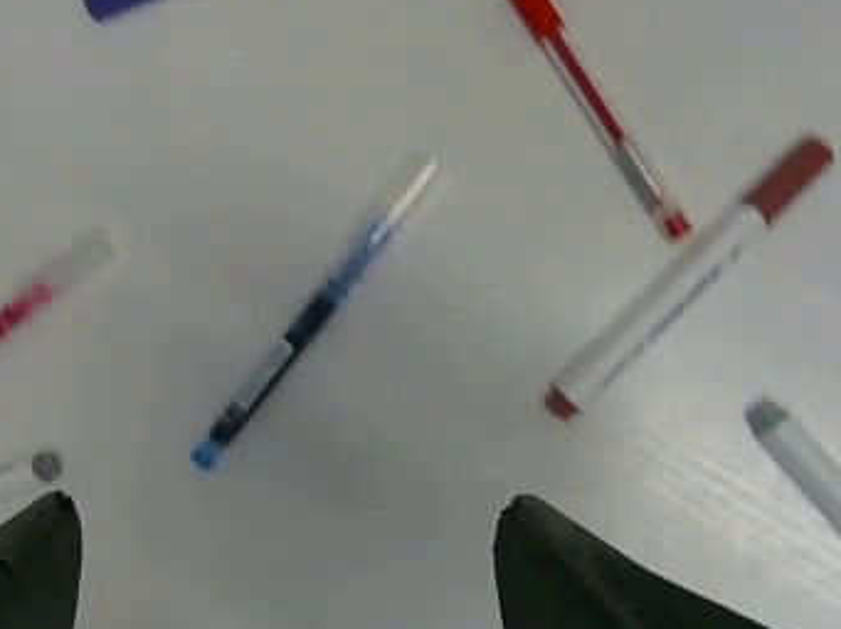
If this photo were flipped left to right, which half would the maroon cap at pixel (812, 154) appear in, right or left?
left
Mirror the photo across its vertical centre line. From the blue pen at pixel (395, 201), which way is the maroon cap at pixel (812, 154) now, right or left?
left
